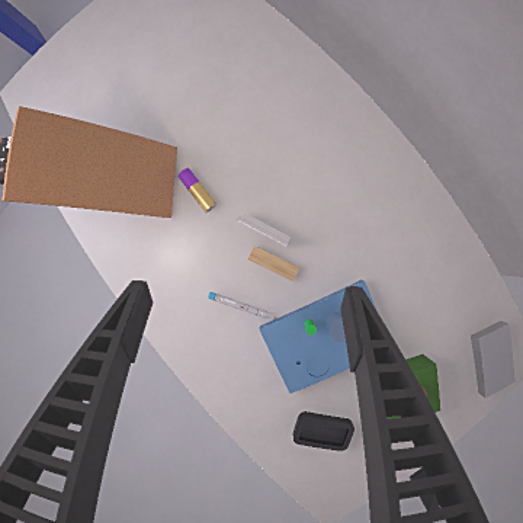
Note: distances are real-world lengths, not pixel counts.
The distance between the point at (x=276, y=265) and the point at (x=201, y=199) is 141 mm.
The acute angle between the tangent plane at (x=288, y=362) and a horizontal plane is 1°.
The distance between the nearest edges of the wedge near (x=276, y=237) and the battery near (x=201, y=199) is 43 mm.
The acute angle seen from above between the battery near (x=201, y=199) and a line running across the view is 52°.
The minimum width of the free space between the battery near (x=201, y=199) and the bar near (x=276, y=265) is 81 mm.
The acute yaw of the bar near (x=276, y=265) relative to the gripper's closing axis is 24°.
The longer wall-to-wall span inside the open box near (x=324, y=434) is 73 mm.
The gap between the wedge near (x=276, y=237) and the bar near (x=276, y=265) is 18 mm.
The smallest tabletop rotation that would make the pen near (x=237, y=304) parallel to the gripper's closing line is 17°.
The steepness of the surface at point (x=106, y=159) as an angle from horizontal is 58°.
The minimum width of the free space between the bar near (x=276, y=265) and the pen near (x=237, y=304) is 55 mm.
